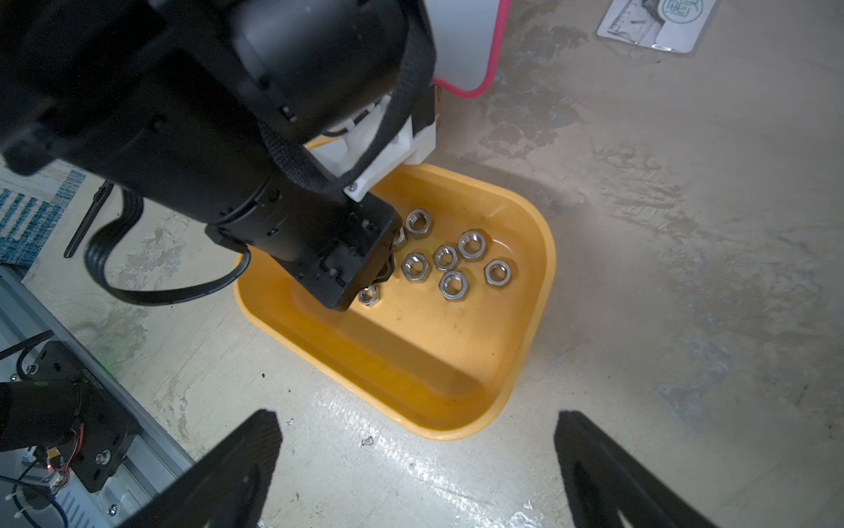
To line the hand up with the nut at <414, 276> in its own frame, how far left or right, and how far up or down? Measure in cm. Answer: You'd move 0.4 centimetres to the left and 4.6 centimetres down.
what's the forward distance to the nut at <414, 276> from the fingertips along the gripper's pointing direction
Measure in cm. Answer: Roughly 17.8 centimetres ahead of the tips.
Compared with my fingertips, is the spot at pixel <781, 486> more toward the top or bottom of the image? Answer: The spot at pixel <781, 486> is nearer the bottom of the image than the fingertips.
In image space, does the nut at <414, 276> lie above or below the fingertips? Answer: The nut at <414, 276> appears above the fingertips in the photo.
